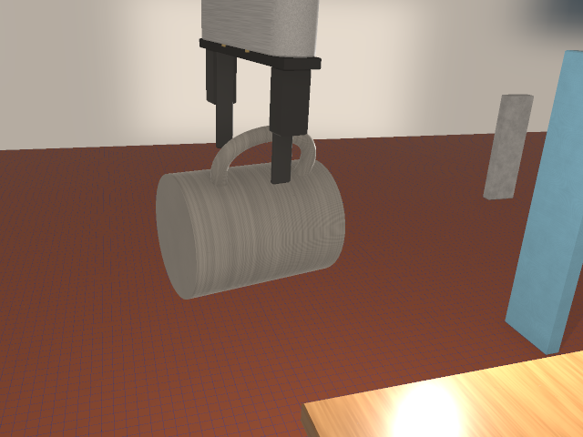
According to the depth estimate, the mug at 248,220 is 32.3 centimeters from the camera.
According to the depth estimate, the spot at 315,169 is 36.2 centimeters from the camera.
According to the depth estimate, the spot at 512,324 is 215.1 centimeters from the camera.
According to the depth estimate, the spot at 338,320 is 215.4 centimeters from the camera.
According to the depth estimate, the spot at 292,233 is 33.8 centimeters from the camera.
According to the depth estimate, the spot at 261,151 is 453.2 centimeters from the camera.
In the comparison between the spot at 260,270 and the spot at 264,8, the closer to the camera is the spot at 264,8.
